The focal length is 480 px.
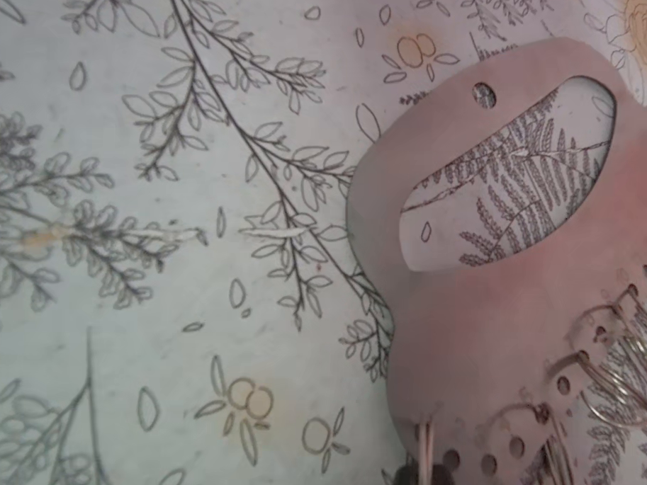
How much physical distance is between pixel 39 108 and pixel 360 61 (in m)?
0.069

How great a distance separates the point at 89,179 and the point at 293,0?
6.3cm

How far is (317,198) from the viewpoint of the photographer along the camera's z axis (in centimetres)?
11.2

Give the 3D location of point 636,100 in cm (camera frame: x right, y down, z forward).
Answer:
(11.4, -4.9, 15.3)

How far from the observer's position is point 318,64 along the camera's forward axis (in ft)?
0.397

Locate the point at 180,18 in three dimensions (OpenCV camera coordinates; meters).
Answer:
(-0.030, -0.047, 0.114)

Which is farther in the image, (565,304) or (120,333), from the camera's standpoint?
(565,304)

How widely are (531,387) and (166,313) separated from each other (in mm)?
82

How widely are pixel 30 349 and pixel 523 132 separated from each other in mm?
126

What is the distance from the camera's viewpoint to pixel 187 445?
93 millimetres

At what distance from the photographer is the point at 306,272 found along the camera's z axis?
0.350 feet

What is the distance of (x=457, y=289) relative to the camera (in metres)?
0.112

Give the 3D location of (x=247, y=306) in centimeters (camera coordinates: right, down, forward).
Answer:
(-1.4, 1.2, 10.2)

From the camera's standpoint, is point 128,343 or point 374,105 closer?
point 128,343

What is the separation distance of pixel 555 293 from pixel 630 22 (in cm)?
12.3

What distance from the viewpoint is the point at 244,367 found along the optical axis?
0.099 meters

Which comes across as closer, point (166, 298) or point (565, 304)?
point (166, 298)

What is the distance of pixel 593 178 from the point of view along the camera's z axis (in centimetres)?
13.9

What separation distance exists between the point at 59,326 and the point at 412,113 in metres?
0.087

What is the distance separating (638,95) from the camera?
0.514 feet

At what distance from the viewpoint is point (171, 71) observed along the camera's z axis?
0.361 ft
